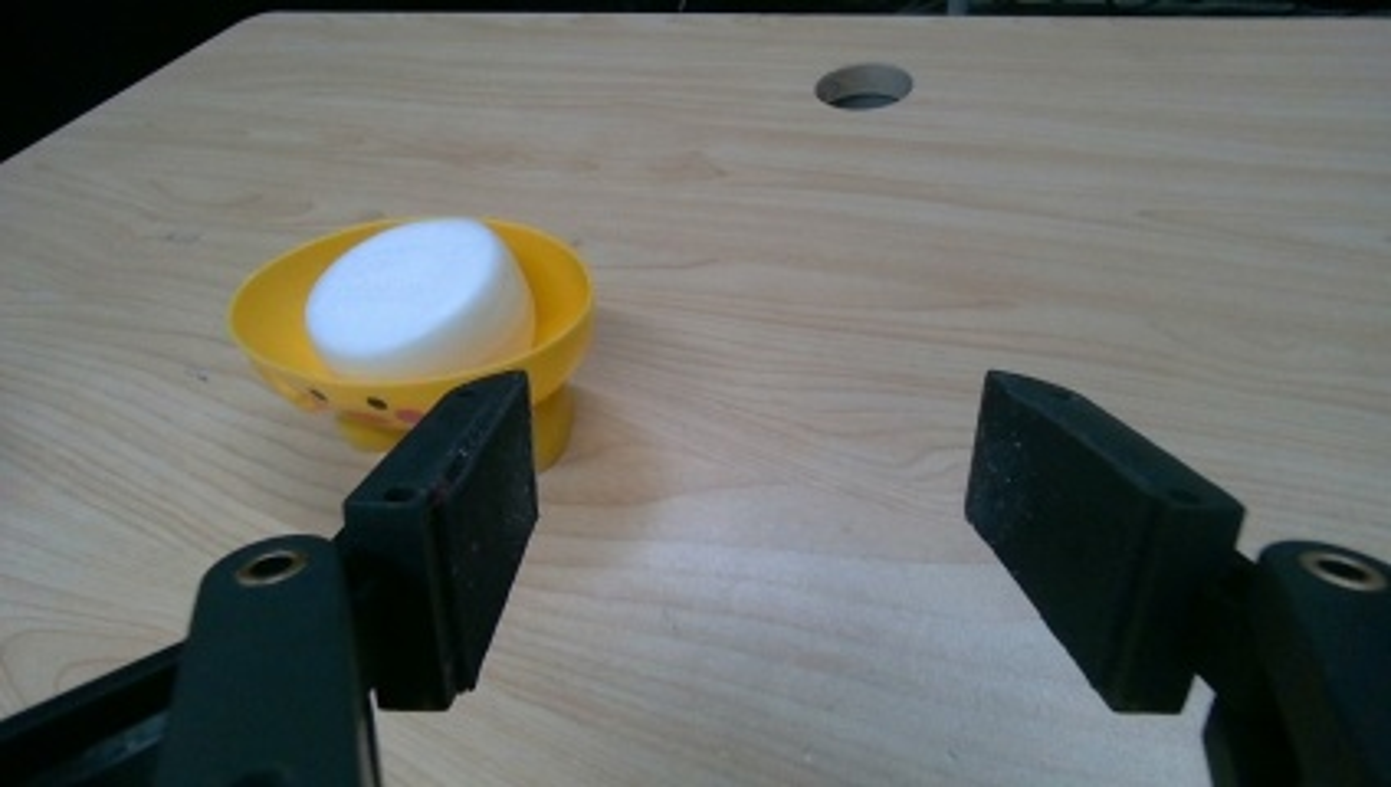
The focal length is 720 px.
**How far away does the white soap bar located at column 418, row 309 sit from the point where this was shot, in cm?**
Its depth is about 20.2 cm.

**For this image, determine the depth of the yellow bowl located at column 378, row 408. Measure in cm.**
Looks like 20.4 cm.

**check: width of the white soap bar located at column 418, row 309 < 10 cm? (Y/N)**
Y

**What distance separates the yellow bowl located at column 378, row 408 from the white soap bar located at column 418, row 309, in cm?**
About 3.1 cm.

